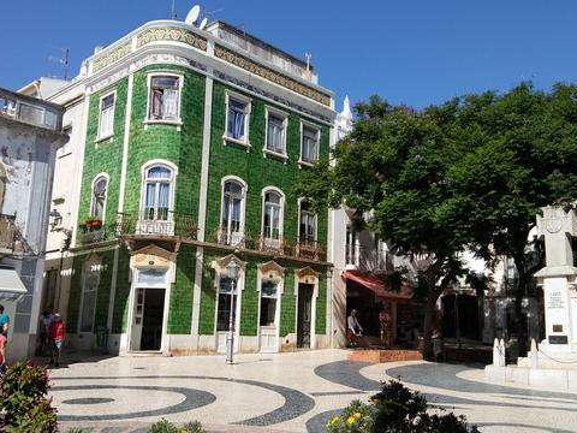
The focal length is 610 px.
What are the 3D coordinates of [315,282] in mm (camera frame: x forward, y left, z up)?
(27495, -1231, -2973)

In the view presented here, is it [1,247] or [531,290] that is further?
[531,290]

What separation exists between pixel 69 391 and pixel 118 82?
16.2 m

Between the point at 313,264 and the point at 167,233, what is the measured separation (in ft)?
25.6

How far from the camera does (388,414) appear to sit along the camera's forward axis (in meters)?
5.63

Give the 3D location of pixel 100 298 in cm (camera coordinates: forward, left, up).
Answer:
(2351, 724, -317)

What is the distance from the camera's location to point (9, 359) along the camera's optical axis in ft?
55.8

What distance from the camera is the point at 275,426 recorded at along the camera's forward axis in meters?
8.76

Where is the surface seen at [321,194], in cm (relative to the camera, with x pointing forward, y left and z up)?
(2462, -135, 90)

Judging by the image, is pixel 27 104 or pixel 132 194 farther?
pixel 132 194

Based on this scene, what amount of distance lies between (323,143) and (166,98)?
8587 mm

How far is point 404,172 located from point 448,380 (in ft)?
23.9

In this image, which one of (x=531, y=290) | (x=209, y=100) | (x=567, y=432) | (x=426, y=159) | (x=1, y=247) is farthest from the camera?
(x=531, y=290)

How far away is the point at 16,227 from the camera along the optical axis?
17.3m

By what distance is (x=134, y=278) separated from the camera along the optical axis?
22.2m

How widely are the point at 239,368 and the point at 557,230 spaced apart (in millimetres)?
9851

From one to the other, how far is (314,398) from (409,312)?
22977 millimetres

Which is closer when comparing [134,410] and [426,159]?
[134,410]

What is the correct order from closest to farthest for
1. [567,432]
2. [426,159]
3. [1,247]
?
[567,432], [1,247], [426,159]

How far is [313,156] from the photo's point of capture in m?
28.9

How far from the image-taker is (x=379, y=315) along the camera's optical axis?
30.9 metres

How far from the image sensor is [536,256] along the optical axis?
3318 centimetres

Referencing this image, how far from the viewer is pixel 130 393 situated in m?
11.9
